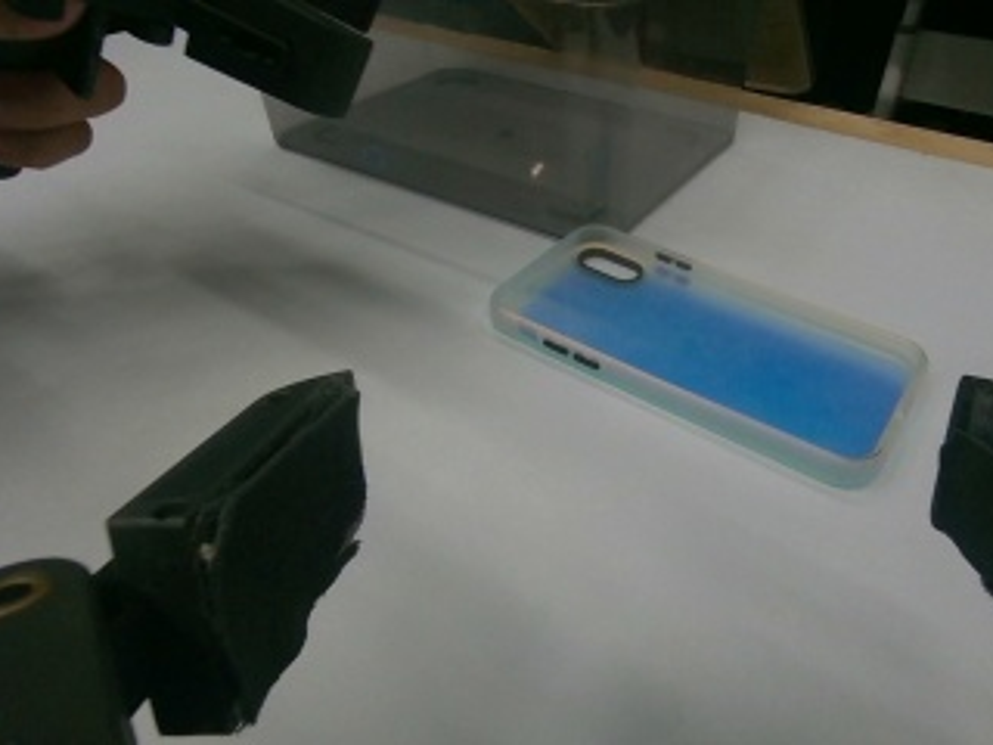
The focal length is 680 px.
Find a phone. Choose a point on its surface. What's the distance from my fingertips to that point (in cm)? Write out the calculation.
Where the fingertips would meet: pixel (632, 410), depth ≈ 11.2 cm
Phone: pixel (783, 377), depth ≈ 23.3 cm
Forward = object depth - fingertip depth = 23.3 - 11.2 = 12.1 cm
Right of the fingertips ≈ 6.2 cm
Down from the fingertips ≈ -0.4 cm
Straight-line distance = √(forward² + right² + down²) = √(12.1² + 6.2² + (-0.4)²) = 13.6 cm
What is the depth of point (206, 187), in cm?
34.0
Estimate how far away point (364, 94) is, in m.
0.316
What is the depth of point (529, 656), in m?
0.160
